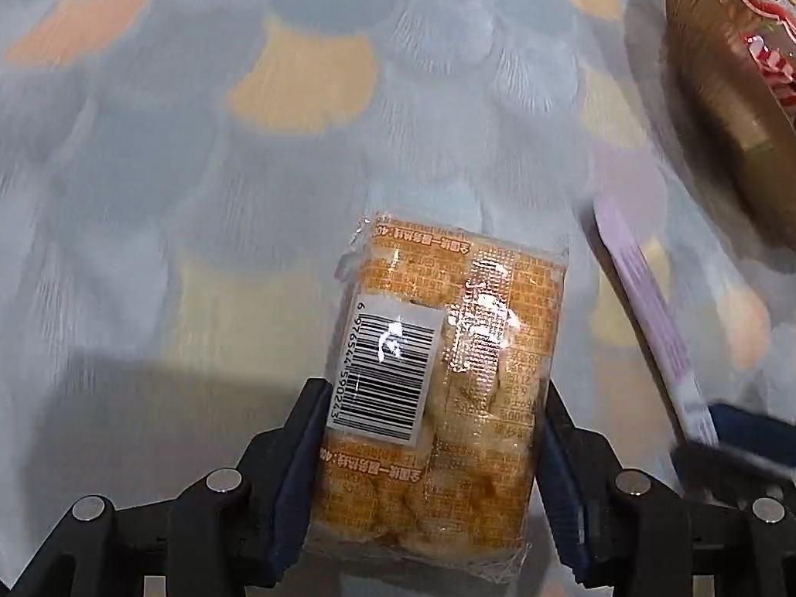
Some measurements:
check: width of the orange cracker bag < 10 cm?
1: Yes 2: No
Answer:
1: Yes
